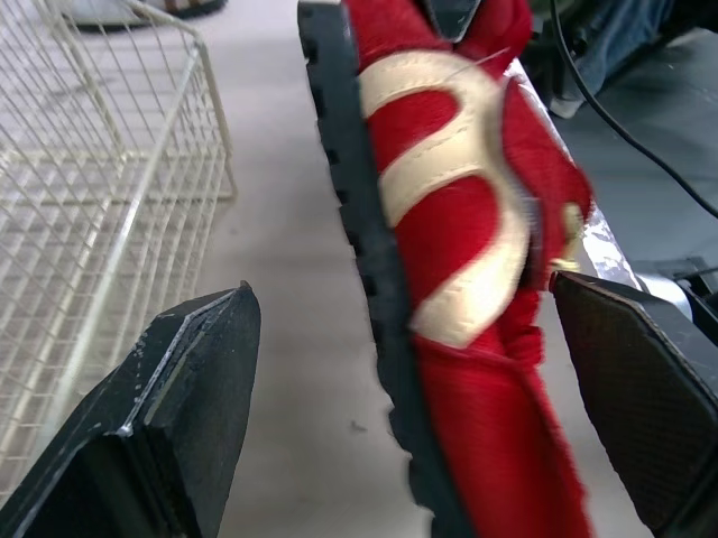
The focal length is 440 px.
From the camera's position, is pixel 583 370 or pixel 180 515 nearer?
pixel 180 515

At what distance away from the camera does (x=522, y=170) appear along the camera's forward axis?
0.315ft

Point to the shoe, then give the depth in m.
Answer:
[450, 258], 0.088 m

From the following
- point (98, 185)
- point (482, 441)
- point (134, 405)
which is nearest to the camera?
point (134, 405)

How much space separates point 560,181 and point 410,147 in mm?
37

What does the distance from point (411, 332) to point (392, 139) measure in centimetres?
4.3

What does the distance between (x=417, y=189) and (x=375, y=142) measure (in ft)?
0.05

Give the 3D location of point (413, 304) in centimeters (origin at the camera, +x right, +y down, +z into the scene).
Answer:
(1.0, 0.7, 9.1)

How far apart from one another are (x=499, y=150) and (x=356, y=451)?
0.511 ft

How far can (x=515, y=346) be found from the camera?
93 millimetres

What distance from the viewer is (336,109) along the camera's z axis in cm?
10.4

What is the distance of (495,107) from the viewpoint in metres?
0.10

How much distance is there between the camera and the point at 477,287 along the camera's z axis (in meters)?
0.09

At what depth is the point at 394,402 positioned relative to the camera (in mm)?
90

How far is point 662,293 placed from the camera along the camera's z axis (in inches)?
13.67

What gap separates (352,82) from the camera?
4.08 inches

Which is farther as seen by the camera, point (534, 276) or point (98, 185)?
point (98, 185)

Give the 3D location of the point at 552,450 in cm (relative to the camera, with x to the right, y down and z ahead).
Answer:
(3.4, 3.2, 7.8)
